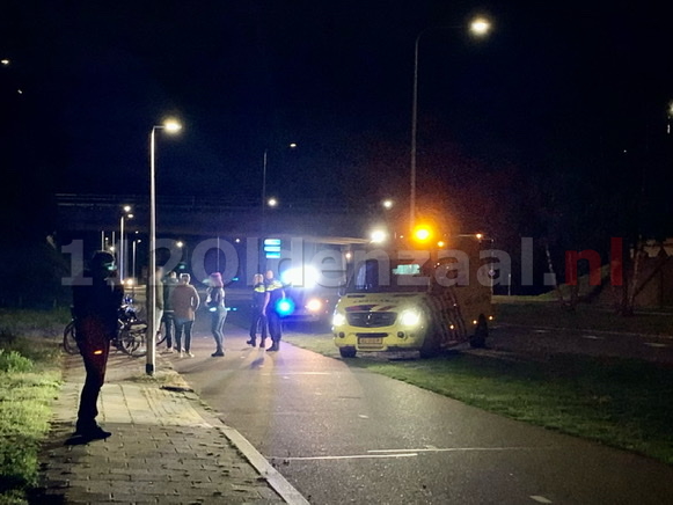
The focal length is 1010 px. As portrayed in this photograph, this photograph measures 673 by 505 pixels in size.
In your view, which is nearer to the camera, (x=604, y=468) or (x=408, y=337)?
(x=604, y=468)

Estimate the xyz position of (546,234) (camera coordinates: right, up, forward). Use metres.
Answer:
(8.94, 0.77, 42.87)

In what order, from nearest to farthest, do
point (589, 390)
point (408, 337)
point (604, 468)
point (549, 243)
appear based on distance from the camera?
point (604, 468), point (589, 390), point (408, 337), point (549, 243)

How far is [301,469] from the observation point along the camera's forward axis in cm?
946

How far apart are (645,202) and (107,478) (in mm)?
31957

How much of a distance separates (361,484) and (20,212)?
42044 millimetres

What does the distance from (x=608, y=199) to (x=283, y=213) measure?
90.7 ft

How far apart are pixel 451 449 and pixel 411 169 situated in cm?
1681

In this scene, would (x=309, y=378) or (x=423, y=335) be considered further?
(x=423, y=335)

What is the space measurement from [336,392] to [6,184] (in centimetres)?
3311

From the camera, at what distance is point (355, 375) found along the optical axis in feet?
58.7

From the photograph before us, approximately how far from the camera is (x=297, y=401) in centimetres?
1439

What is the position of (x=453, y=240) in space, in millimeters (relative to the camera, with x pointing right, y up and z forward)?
(2670, 278, 22958)

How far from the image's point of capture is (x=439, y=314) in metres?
21.6

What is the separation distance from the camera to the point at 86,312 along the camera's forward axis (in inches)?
401

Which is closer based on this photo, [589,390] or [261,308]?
[589,390]

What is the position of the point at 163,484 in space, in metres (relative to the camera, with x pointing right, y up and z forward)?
(-1.41, -1.90, 8.23)

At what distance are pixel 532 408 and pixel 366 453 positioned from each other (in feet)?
12.8

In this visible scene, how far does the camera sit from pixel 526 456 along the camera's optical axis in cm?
1009

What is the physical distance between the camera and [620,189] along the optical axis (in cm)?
3702

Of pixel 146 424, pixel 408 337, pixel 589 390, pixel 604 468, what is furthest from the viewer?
pixel 408 337

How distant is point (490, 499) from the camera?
8253mm

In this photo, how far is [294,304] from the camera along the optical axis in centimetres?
3241
